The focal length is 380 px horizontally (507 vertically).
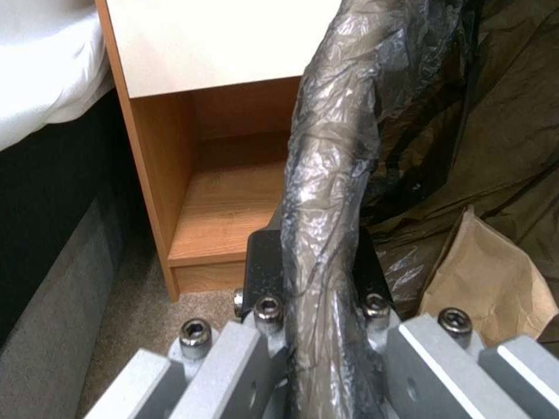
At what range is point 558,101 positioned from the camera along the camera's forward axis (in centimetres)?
20.1

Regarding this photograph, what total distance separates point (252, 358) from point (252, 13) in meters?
0.397

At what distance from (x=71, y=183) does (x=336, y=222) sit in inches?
17.07

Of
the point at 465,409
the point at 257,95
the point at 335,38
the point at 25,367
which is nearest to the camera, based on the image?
the point at 465,409

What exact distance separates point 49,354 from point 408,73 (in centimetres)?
46.5

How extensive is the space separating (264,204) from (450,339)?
578 millimetres

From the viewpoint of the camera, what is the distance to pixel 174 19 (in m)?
0.434

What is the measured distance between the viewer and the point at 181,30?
1.441 ft

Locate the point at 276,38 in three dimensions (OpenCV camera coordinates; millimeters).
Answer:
(-4, -152, 445)

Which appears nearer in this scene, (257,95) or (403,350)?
(403,350)

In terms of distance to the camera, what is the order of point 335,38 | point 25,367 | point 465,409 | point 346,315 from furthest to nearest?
point 25,367
point 335,38
point 346,315
point 465,409

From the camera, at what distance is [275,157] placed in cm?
75.2

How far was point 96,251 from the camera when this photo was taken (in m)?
0.582

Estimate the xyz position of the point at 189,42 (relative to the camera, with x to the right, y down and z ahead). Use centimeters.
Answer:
(-10.7, -14.9, 44.6)

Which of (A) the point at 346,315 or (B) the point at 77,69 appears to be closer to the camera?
(A) the point at 346,315

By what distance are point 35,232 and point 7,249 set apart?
40 mm

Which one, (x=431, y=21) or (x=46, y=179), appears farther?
(x=46, y=179)

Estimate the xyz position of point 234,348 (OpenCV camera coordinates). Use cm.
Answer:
(-1.0, 2.3, 8.7)

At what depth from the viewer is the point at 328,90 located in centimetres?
11.5

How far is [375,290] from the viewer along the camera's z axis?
0.111 metres

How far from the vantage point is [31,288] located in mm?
385

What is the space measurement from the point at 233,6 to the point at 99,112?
0.218m

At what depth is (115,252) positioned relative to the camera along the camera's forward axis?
26.00 inches
